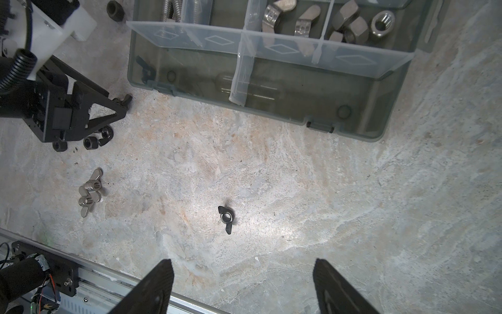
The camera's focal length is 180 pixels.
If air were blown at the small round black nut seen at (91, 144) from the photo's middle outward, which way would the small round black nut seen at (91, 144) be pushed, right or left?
left
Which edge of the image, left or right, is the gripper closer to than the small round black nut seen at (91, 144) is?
right
